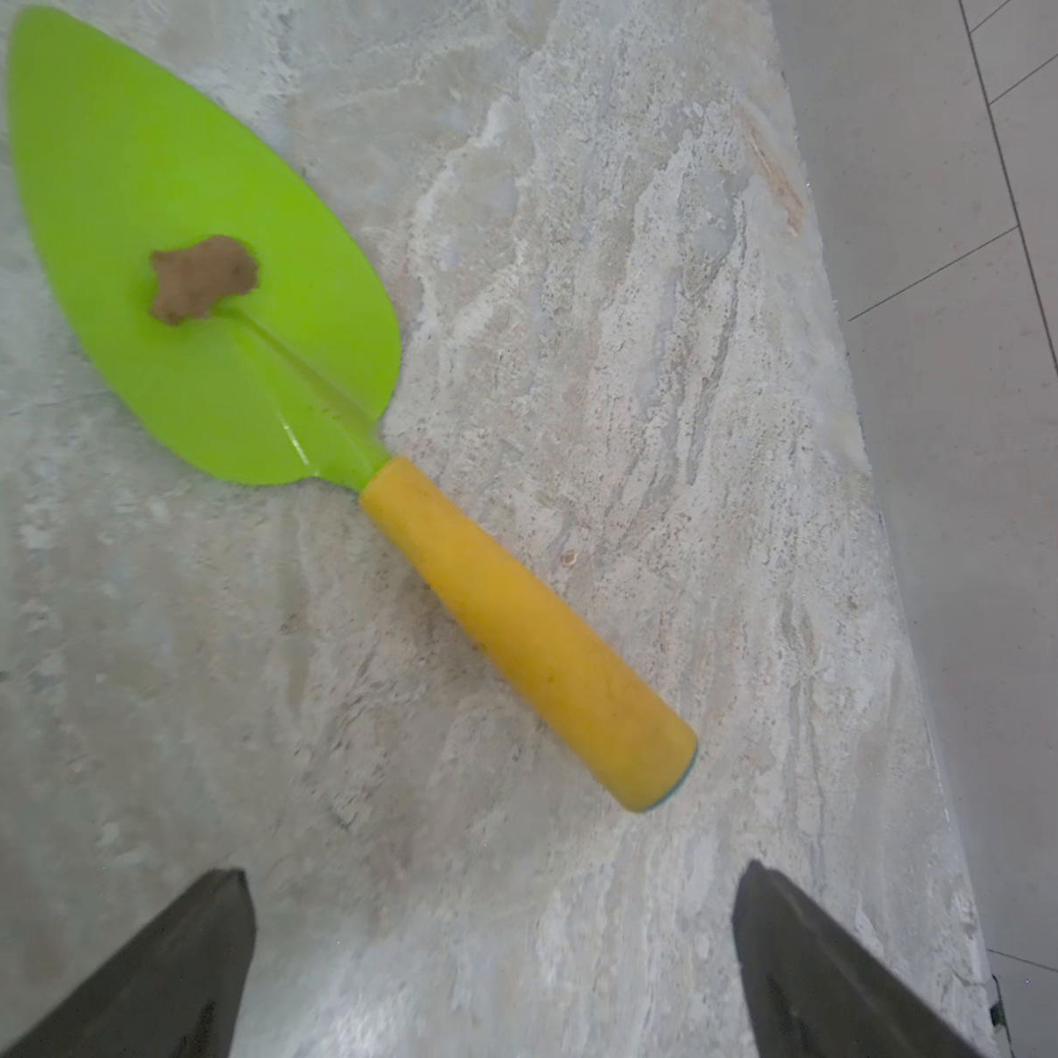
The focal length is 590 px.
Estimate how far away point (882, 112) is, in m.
0.326
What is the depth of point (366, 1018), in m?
0.132
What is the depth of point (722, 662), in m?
0.203
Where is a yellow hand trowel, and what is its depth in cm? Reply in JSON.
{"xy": [257, 387], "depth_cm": 13.9}
